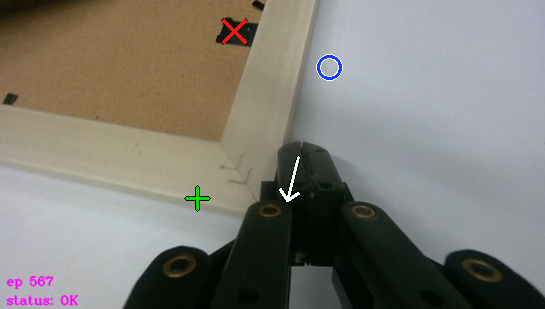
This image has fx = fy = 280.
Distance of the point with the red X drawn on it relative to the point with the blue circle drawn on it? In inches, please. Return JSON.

{"result_in": 2.4}

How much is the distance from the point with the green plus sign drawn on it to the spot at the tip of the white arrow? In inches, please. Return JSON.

{"result_in": 2.0}

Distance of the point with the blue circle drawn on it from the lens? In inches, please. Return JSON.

{"result_in": 6.4}

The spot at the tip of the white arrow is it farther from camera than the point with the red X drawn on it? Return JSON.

{"result": false}

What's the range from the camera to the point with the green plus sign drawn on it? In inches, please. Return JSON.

{"result_in": 4.4}

